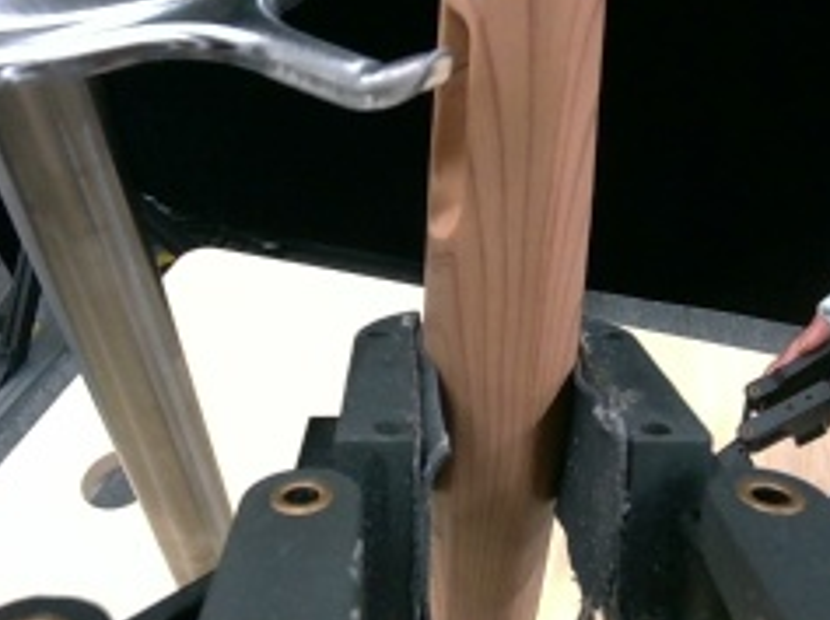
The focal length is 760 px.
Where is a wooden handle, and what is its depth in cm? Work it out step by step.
Position in the image: (509, 292)
Opposite edges: (424, 299), (578, 308)
Apparent size = √((578 - 424)² + (308 - 299)²) = 154 px
Physical size ≈ 1.8 cm
Depth = focal length × physical size / apparent size = 760 × 1.8 / 154 = 8.9 cm
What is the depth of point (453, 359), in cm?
9.2
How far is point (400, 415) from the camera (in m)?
0.082
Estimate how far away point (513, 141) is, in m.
0.078
